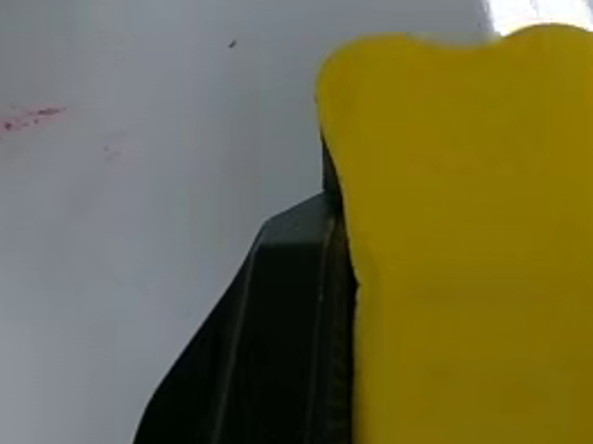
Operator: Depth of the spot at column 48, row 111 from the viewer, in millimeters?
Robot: About 131 millimeters from the camera.
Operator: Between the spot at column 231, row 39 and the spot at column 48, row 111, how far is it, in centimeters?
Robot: Around 2.8 centimeters.
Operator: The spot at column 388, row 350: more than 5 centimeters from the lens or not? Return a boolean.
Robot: true
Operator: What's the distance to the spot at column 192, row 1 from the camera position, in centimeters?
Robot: I'd estimate 12.9 centimeters.
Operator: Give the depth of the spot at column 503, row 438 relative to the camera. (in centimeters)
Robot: About 7.5 centimeters.
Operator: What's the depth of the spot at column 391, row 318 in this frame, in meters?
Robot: About 0.080 meters.
